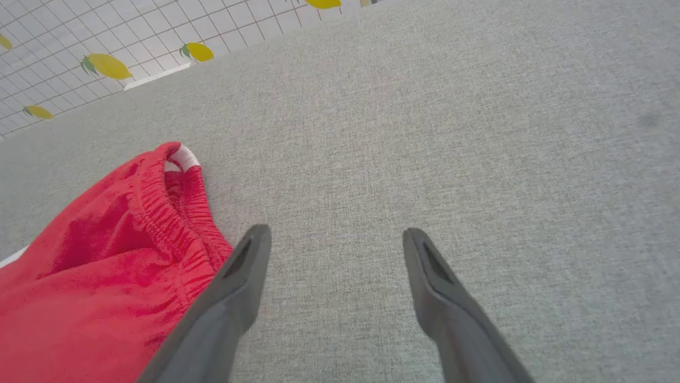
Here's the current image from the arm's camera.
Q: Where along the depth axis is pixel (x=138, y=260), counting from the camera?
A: It's 16.7 cm away.
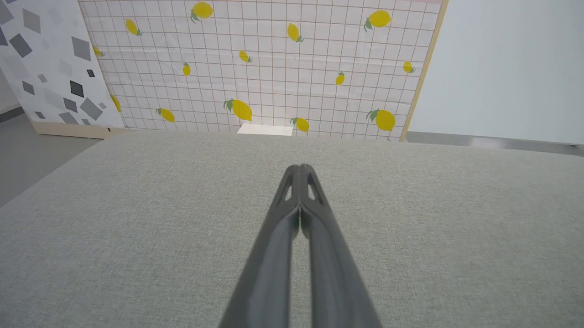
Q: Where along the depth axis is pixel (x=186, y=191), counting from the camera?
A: It's 28.4 cm away.
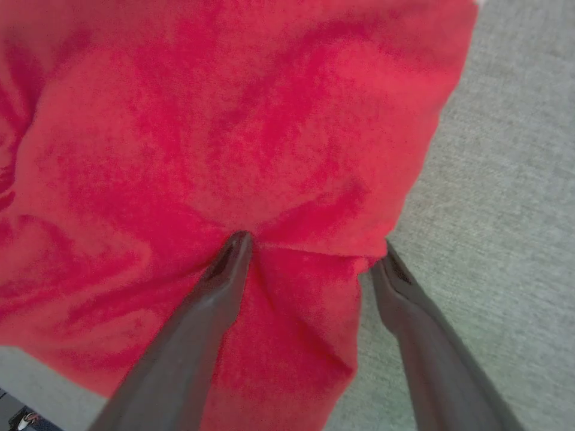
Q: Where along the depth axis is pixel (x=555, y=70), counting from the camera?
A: It's 8.7 cm away.
